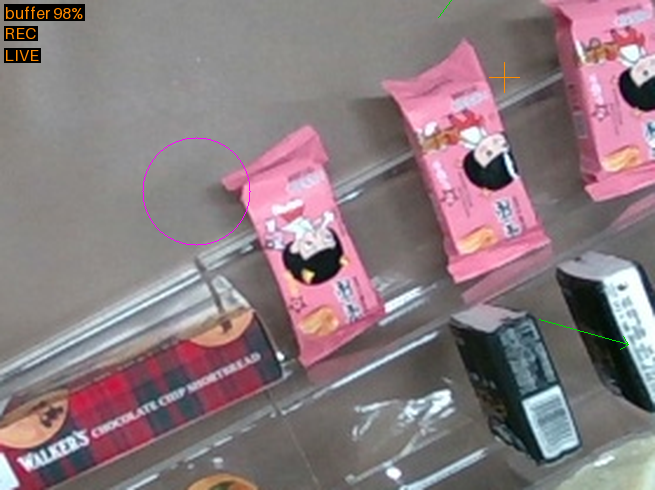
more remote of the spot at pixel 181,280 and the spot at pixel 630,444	spot at pixel 181,280
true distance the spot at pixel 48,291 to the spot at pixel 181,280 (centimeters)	8.3
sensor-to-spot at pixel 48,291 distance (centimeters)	54.2
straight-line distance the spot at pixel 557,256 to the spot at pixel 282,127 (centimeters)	17.9
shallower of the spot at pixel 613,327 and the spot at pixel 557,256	spot at pixel 613,327
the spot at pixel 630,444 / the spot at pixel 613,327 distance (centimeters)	5.7
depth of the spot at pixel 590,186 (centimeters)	55.6
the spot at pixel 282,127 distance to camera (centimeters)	56.9
